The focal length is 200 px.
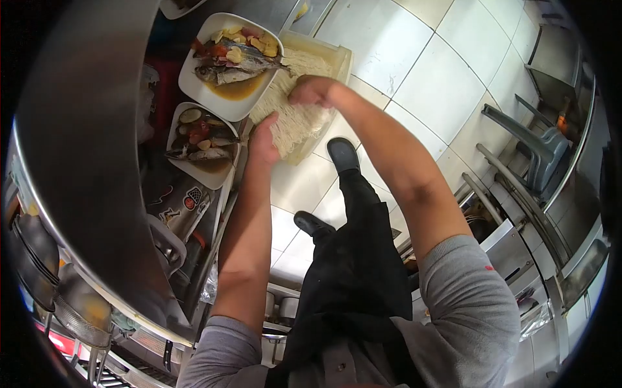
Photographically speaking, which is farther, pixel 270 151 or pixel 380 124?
pixel 270 151

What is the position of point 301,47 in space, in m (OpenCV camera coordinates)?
(-0.025, -0.368, 0.401)

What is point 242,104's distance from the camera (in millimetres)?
265

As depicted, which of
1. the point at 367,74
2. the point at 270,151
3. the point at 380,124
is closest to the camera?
the point at 380,124

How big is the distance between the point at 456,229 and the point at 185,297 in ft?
2.23

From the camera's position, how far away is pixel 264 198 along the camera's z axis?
0.38 metres

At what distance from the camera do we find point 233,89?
10.52 inches

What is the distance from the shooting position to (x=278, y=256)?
1.49 meters

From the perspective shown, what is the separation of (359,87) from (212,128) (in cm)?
64.0

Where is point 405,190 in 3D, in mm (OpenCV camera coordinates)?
(135, -5, 262)

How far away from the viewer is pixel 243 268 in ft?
0.95

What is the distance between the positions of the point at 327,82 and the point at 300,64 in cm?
15.7

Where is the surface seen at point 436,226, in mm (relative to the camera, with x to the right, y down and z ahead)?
(139, 37, 188)

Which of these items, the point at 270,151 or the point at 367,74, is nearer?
the point at 270,151

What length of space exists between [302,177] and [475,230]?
111.1 centimetres

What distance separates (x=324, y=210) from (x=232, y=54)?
38.50 inches

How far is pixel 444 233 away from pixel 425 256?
0.112 feet

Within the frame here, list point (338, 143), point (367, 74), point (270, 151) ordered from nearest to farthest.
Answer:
point (270, 151) → point (367, 74) → point (338, 143)

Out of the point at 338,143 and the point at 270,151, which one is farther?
the point at 338,143

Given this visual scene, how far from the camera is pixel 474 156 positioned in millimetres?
849

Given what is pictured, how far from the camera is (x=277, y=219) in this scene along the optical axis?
4.052 ft

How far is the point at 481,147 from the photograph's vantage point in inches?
30.28

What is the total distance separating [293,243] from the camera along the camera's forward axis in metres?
1.31
